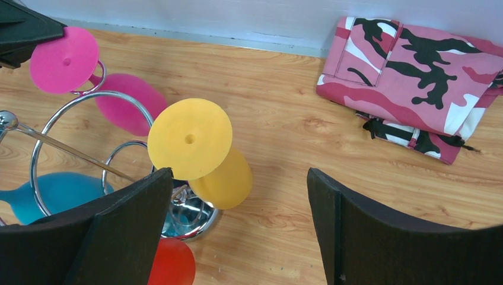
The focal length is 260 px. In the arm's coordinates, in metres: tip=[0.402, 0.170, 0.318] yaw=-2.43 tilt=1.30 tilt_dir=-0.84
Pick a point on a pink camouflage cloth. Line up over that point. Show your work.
Pink camouflage cloth: at (414, 74)
Where the gripper would land: (263, 228)
Error right in the picture ≈ 0.252 m
Error up in the picture ≈ 0.220 m
Picture right, in the arm's axes = (cos(yaw), sin(yaw)) = (cos(-2.43), sin(-2.43)) = (-0.757, -0.653)
Picture up, in the arm's axes = (-sin(yaw), cos(yaw)) = (0.653, -0.757)
Move = error right * picture right + error up * picture up = 0.252 * (-0.757, -0.653) + 0.220 * (0.653, -0.757) = (-0.047, -0.331) m
New position = tip + move = (0.402, 0.170) + (-0.047, -0.331) = (0.355, -0.161) m
Distance to move = sqrt((-0.047)^2 + (-0.331)^2) = 0.334 m
Lined up before moving (within 0.02 m)? 0.334 >= 0.02, so no
